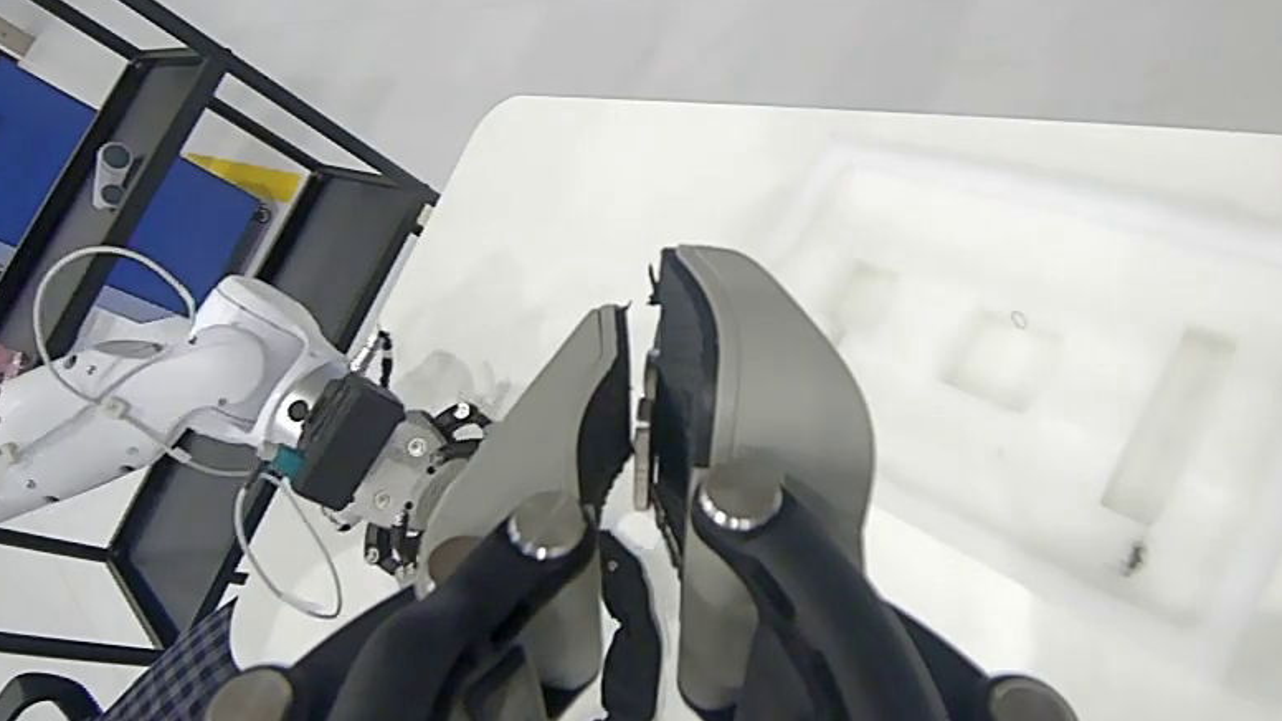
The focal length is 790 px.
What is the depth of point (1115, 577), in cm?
35.4
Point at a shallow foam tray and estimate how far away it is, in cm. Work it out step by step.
Position in the image: (1101, 389)
Opposite edges: (962, 550), (1110, 189)
Span in pixels = sqrt((1110 - 962)^2 + (550 - 189)^2) = 390 px
Real span ≈ 21.3 cm
Depth = focal length * real span / span in pixels = 790 * 21.3 / 390 = 43.1 cm
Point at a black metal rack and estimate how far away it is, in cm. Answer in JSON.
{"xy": [337, 243], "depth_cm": 127.1}
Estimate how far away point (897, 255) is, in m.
0.485
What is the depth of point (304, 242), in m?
1.345
